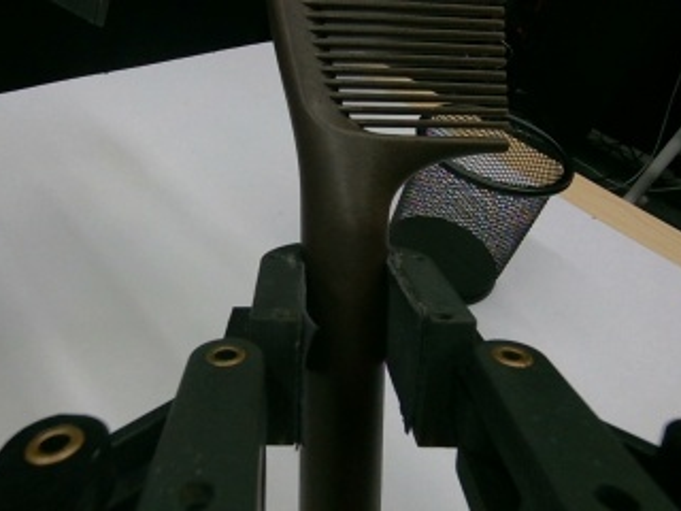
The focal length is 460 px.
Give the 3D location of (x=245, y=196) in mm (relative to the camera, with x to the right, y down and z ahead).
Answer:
(-72, -44, 344)

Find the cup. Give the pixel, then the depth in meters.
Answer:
(482, 209), 0.250 meters

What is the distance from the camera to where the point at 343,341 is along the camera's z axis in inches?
3.26

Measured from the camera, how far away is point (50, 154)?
1.095 feet

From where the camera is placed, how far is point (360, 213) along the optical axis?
0.255ft

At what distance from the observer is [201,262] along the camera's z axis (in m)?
0.29

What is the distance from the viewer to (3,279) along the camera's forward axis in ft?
0.82

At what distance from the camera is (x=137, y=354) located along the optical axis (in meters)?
0.24

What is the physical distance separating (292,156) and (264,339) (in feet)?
1.12

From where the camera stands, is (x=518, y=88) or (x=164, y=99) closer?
(x=164, y=99)

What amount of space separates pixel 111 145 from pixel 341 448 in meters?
0.35

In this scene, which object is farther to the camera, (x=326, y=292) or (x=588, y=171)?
(x=588, y=171)

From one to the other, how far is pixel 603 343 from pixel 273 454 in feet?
0.73

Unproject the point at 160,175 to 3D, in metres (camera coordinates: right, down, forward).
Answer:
(-0.137, -0.061, 0.341)

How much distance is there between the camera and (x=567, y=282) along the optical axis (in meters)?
0.35

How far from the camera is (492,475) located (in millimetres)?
64

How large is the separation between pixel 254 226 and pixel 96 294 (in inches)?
4.43

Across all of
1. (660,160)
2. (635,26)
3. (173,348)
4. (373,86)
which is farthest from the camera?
(660,160)
